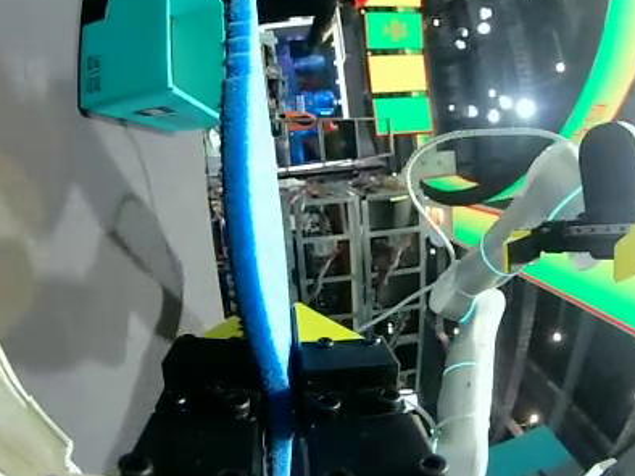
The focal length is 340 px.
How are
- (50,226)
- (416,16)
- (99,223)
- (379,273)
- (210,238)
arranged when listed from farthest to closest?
(416,16)
(379,273)
(210,238)
(99,223)
(50,226)

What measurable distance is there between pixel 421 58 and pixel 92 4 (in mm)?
7023

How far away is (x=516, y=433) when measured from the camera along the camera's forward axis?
14.998 feet

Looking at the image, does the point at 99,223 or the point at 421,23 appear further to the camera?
the point at 421,23

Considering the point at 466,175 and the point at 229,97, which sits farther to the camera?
the point at 466,175

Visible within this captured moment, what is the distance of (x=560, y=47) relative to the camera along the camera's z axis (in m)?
3.282

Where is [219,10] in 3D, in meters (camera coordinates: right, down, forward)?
(-0.221, -0.512, 0.629)

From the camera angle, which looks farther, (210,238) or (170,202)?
(210,238)

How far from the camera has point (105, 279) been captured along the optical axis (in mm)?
416

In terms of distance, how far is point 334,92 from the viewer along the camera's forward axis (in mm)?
5796

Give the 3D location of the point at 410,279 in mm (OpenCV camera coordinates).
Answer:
(721, 341, 2600)

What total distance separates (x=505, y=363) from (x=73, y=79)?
6.450 meters

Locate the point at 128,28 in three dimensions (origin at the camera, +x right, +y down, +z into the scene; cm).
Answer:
(-24.1, -25.8, 32.3)

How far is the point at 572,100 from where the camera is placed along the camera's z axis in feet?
11.114

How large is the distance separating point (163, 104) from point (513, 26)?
567.6 cm

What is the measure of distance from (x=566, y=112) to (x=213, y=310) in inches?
193.26

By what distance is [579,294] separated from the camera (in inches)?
141.36

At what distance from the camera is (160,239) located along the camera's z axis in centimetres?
62.2

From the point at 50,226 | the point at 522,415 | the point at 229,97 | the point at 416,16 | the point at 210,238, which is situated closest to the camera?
the point at 229,97

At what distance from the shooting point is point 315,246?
2.488 meters

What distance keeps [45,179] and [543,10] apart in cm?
556.3

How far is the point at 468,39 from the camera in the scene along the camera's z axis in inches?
196.50

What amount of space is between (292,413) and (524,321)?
596.0 centimetres
